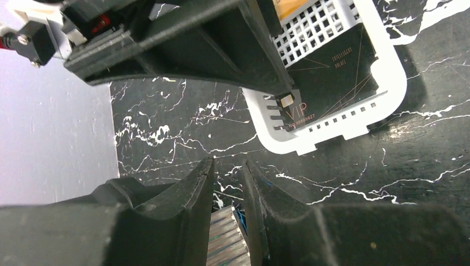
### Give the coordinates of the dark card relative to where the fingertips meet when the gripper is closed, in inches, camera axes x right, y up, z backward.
(3.3, 2.3, -1.4)

